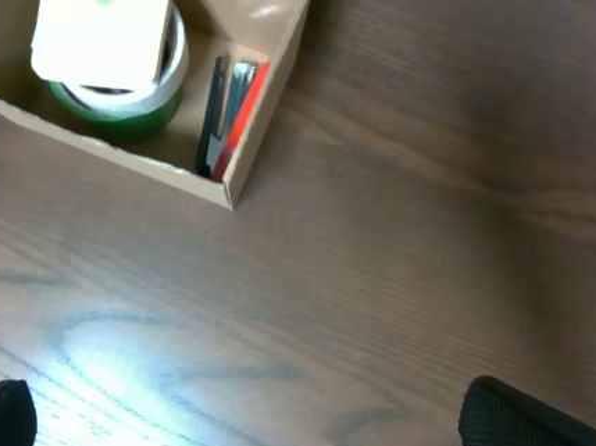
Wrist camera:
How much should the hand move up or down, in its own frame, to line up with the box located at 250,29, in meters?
Up 0.080 m.
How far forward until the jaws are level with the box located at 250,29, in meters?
About 0.309 m.
